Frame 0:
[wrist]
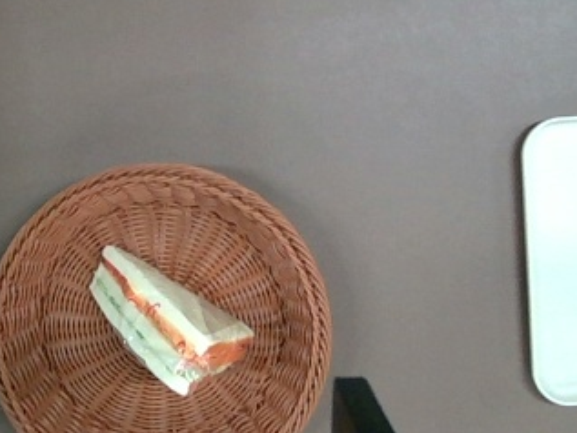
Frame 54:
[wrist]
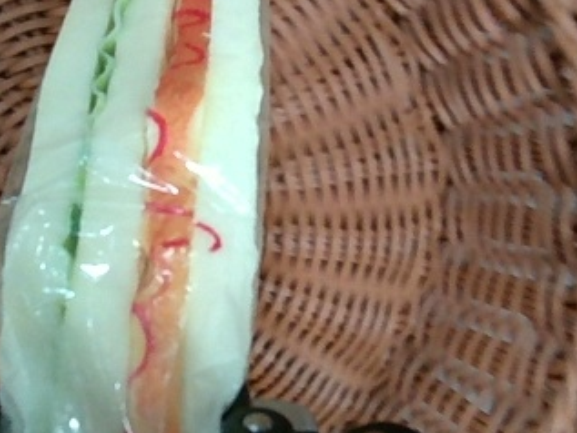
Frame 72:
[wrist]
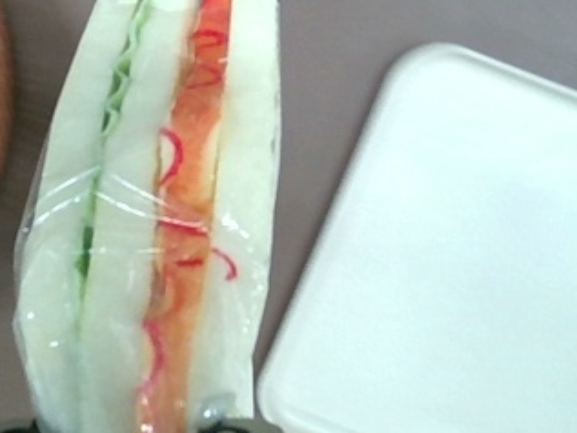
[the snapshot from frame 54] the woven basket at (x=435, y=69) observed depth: 211 millimetres
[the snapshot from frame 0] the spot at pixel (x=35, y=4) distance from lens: 609 millimetres
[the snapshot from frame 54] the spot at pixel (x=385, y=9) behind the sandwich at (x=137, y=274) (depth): 86 millimetres
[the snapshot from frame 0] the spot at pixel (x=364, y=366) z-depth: 678 millimetres
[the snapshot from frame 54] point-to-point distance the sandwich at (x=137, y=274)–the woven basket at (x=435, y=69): 124 millimetres
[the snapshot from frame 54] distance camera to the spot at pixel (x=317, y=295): 225 millimetres
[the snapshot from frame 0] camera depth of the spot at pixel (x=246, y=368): 653 millimetres
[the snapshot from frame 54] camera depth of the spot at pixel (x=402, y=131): 217 millimetres
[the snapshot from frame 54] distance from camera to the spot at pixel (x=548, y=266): 200 millimetres
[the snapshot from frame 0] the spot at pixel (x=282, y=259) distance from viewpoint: 614 millimetres
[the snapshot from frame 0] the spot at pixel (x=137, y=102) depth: 628 millimetres
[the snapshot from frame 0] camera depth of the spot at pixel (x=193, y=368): 531 millimetres
